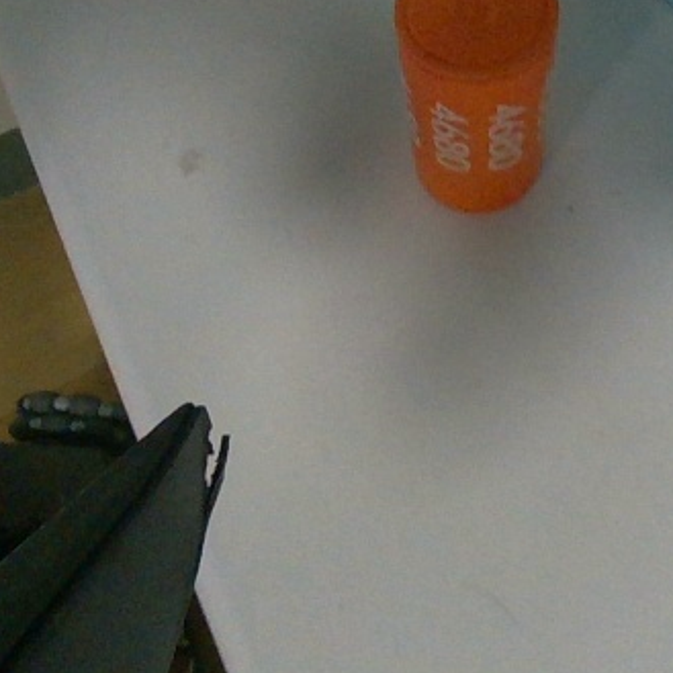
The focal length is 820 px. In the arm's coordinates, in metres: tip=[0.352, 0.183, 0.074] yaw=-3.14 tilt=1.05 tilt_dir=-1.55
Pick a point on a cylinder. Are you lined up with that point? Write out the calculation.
Cylinder: at (479, 80)
Spot straight below the gripper: (476, 572)
Offset right in the image ≈ 0.000 m
Offset up in the image ≈ 0.110 m
Image right, in the arm's axes = (cos(yaw), sin(yaw)) = (cos(-3.14), sin(-3.14)) = (-1.000, -0.002)
Image up, in the arm's axes = (-sin(yaw), cos(yaw)) = (0.002, -1.000)
Move = offset right · image right + offset up · image up = 0.000 · (-1.000, -0.002) + 0.110 · (0.002, -1.000) = (0.000, -0.110) m
Goal = tip + move = (0.352, 0.183) + (0.000, -0.110) = (0.352, 0.073) m
Distance to move = √(0.000² + (-0.110)²) = 0.110 m
Lined up (within 0.02 m)? 0.110 ≥ 0.02, so no
